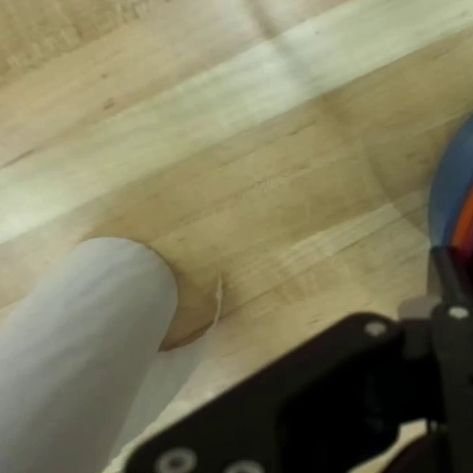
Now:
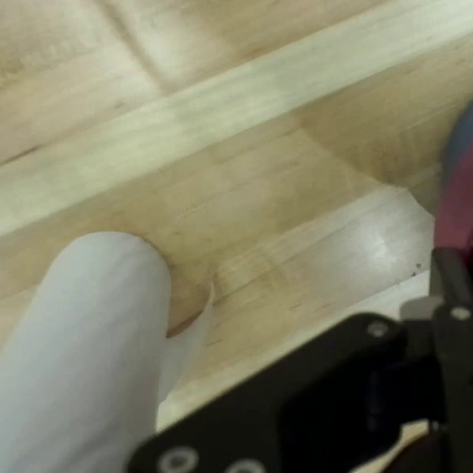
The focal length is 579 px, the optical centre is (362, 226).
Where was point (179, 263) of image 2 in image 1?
[186, 271]
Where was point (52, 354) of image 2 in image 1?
out of view
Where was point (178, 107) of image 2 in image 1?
[172, 105]
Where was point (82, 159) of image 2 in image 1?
[77, 162]
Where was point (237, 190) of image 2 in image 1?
[241, 196]
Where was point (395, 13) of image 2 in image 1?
out of view
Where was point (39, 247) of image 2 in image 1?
[45, 251]
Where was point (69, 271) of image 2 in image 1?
[52, 285]
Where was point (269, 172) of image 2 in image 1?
[276, 176]
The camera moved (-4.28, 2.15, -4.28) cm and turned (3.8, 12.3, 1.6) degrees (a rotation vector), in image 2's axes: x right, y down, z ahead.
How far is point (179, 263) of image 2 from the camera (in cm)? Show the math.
In image 1: (186, 271)
Lens distortion: small
Corrected for the turn = (186, 271) rotated by (-3.8, -12.3, -1.6) degrees = (38, 324)
Shift in x = 38 - 179 = -141 px
Pixels from centre = 38 - 362 = -324 px
Depth = (focal length * move right - pixels from centre * move ahead) / shift = (579 * (-4.28) - (-324) * (-4.28)) / (-141) = (-2478.12 - 1386.72) / (-141) = -3864.84 / (-141) = 27.4 cm
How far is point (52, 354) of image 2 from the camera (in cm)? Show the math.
In image 1: out of view, so can't triangulate
Depth by eye ~ 17.2 cm
